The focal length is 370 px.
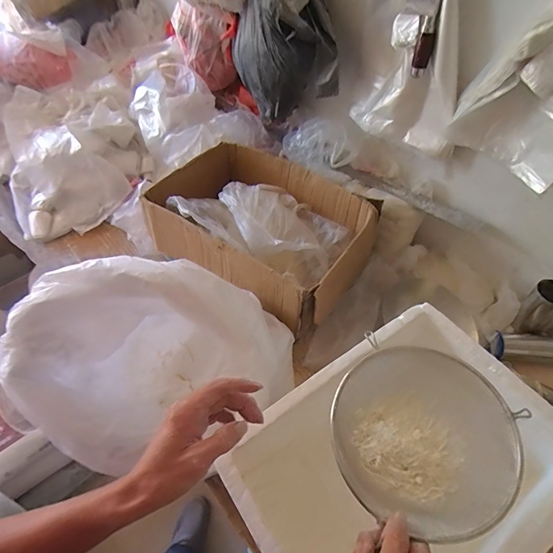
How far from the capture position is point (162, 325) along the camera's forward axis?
840 mm

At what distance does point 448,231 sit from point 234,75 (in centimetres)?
85.2

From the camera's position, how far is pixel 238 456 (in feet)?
2.08

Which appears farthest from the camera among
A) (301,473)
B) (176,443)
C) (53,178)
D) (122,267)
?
(53,178)

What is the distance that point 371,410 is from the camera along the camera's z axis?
50.6 cm

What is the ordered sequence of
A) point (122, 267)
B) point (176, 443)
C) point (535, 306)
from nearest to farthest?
point (176, 443) → point (122, 267) → point (535, 306)

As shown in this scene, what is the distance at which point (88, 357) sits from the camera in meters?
0.59

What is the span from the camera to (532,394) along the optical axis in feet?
1.81

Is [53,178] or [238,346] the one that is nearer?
[238,346]

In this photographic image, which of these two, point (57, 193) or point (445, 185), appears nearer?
point (445, 185)

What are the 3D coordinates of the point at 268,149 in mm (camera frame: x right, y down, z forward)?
(-25, -391, 1143)

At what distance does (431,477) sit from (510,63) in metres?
0.66

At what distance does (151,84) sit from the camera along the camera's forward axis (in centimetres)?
121.3

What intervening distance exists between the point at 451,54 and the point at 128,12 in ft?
4.42

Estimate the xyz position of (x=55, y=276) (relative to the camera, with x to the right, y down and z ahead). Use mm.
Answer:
(-339, 0, 569)

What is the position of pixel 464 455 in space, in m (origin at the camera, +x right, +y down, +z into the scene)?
(0.242, 0.231, 0.477)

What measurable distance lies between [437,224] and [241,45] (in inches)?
28.44

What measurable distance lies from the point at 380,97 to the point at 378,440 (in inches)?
30.51

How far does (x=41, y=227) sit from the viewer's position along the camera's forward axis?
1.11 metres

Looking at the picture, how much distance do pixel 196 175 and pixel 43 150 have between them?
1.542 feet

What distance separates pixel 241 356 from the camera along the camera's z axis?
57.8 centimetres

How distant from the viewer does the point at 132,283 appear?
556 mm
